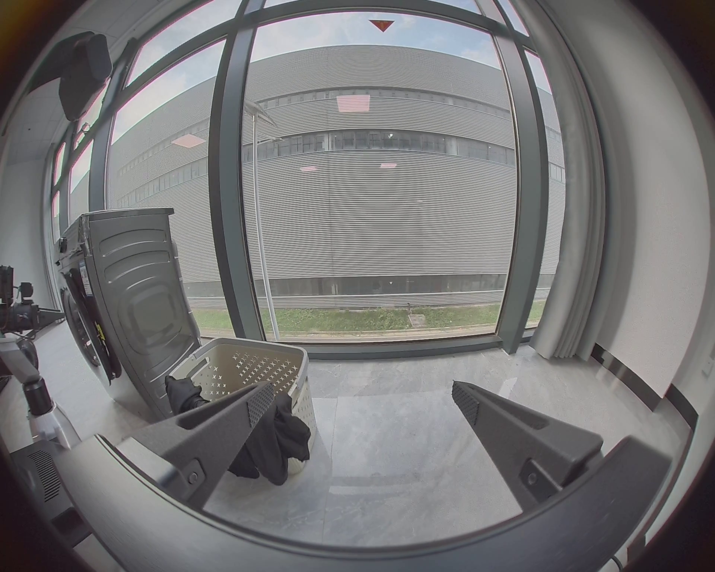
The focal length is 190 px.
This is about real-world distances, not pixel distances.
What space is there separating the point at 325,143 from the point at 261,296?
31.76 inches

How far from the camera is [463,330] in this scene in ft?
3.414

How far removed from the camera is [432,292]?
37.90 inches

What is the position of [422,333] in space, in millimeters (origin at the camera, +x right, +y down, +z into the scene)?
(360, 266, 1042)

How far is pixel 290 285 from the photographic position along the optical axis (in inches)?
37.20

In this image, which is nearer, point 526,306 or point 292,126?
point 292,126

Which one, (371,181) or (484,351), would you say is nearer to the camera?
(371,181)

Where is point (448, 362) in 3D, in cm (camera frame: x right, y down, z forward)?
(47.6, 40.4, 92.7)

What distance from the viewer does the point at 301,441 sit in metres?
0.339

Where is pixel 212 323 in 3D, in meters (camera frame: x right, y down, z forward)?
(-0.903, 0.229, 1.016)

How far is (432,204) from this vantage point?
32.27 inches

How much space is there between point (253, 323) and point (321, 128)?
1.006 m

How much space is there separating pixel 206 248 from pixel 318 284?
650mm

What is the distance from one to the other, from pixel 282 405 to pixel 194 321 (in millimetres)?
712

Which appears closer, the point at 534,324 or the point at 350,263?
the point at 350,263

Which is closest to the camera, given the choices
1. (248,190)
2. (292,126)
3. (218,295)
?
(292,126)

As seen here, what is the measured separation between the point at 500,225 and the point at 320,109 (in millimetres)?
1040

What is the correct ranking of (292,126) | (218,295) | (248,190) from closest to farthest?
1. (292,126)
2. (248,190)
3. (218,295)

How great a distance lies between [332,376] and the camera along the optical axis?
2.883ft

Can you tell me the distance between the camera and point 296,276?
931mm

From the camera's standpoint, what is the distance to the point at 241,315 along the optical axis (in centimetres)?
84.4

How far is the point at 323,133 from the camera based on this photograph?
2.332 ft

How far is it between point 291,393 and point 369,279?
0.654 metres
